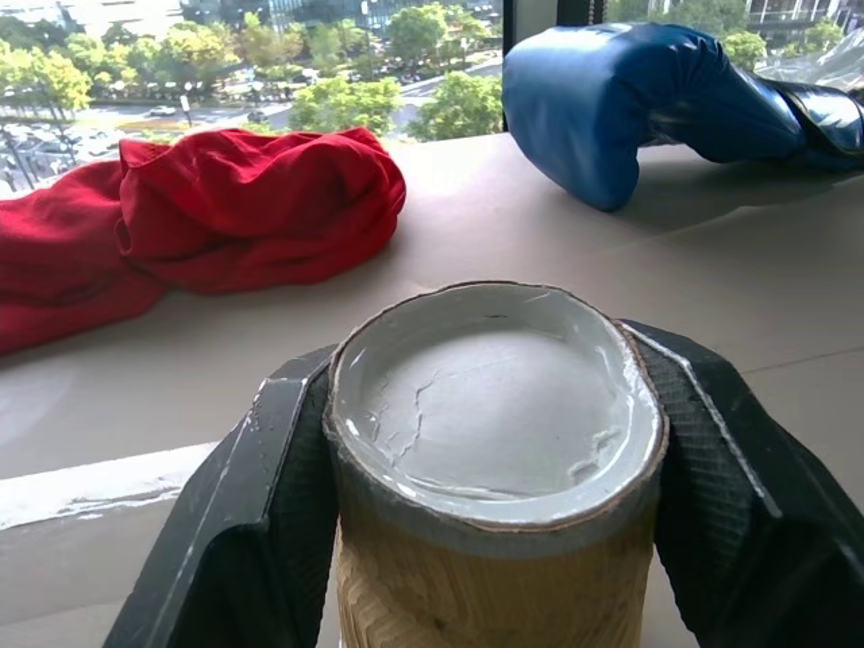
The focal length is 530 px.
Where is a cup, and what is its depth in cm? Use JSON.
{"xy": [496, 421], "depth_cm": 7.5}
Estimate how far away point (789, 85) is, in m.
0.367
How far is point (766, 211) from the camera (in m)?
0.342
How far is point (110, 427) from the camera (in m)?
0.208
